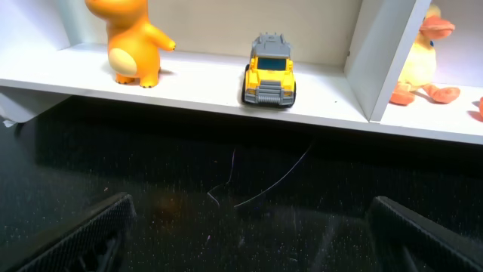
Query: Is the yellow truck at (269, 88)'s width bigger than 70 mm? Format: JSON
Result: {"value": false}
